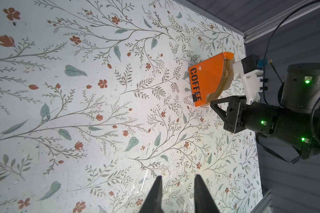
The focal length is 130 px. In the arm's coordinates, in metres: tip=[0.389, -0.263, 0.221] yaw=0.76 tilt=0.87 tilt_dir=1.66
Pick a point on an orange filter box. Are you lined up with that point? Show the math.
Orange filter box: pixel (210, 79)
Spot straight below the gripper: (113, 151)
Gap right in the picture ~ 0.203 m
Gap up in the picture ~ 0.160 m
Picture right, in the arm's axes = (cos(yaw), sin(yaw)) = (cos(0.76), sin(0.76)) = (0.725, 0.689)
Picture up, in the arm's axes = (-sin(yaw), cos(yaw)) = (-0.689, 0.725)
Move = gap right * picture right + gap up * picture up = 0.203 * (0.725, 0.689) + 0.160 * (-0.689, 0.725) = (0.037, 0.256) m
Goal = tip + move = (0.389, -0.263) + (0.037, 0.256) = (0.426, -0.007) m
Length of the move = sqrt(0.037**2 + 0.256**2) = 0.259 m
Lined up (within 0.02 m)? 0.259 >= 0.02, so no
